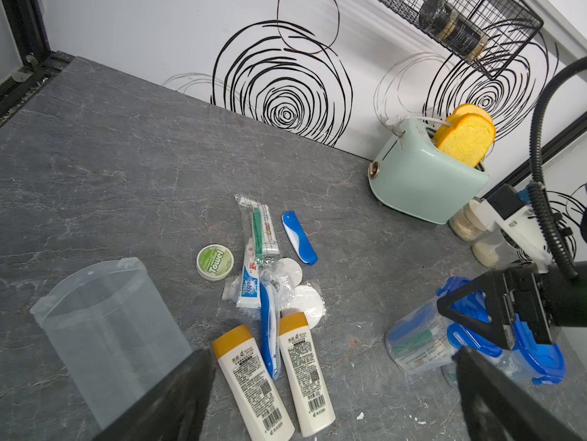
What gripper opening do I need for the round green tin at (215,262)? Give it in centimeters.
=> Around 5 centimeters, I'd say.
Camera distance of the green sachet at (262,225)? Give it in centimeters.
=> Roughly 40 centimeters.
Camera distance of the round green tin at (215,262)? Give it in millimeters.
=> 349 millimeters, roughly.
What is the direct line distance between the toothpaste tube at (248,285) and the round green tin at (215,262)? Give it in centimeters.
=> About 6 centimeters.
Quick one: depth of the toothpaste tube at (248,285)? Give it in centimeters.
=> About 34 centimeters from the camera.
